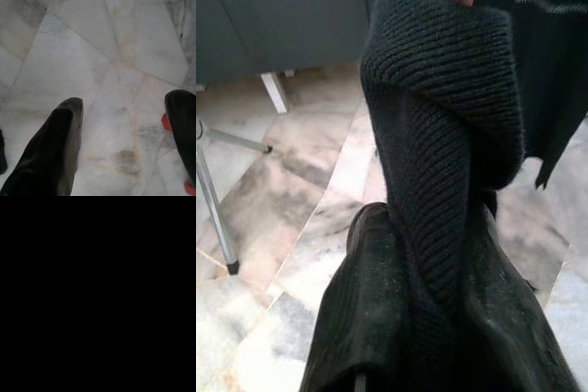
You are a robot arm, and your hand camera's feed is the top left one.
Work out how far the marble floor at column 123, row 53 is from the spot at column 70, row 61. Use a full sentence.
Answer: The actual distance between the marble floor at column 123, row 53 and the spot at column 70, row 61 is close to 21.5 cm.
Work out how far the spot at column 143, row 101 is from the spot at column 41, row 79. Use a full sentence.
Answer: The Euclidean distance from the spot at column 143, row 101 to the spot at column 41, row 79 measures 41.9 cm.
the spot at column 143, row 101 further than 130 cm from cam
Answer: Nope.
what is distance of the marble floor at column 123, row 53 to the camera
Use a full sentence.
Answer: The marble floor at column 123, row 53 sits 66.9 cm from the camera.
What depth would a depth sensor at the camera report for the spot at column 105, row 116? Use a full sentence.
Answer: From where the picture was taken, the spot at column 105, row 116 is about 66.5 cm away.
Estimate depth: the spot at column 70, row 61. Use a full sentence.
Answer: The estimated depth of the spot at column 70, row 61 from the camera is 65.7 cm.
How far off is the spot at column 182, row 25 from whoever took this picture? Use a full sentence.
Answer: The range from the camera to the spot at column 182, row 25 is 68.8 cm.
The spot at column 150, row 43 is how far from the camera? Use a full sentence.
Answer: From where the picture was taken, the spot at column 150, row 43 is about 67.6 cm away.
